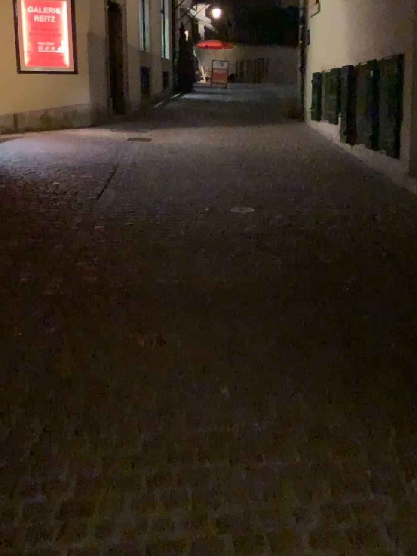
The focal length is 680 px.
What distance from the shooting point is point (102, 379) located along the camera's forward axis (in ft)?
9.43

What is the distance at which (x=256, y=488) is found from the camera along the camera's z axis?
213cm

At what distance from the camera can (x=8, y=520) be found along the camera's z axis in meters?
2.06

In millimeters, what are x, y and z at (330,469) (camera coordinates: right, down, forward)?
(388, 603, 2207)

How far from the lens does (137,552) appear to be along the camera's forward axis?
189 cm

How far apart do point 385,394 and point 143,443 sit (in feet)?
3.11

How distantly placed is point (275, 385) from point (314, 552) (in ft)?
3.16

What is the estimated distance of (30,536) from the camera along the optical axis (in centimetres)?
199

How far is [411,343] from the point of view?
10.2 ft

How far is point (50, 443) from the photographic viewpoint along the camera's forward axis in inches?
95.6

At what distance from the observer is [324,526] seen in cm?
194

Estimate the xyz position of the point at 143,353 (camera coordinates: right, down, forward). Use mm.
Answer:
(-289, 334, 3108)

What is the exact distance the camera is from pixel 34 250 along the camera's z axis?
4.65 metres

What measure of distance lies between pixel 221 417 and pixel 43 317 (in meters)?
1.37

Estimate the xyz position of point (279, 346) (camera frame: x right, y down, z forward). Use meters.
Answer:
(0.32, 0.31, 3.13)
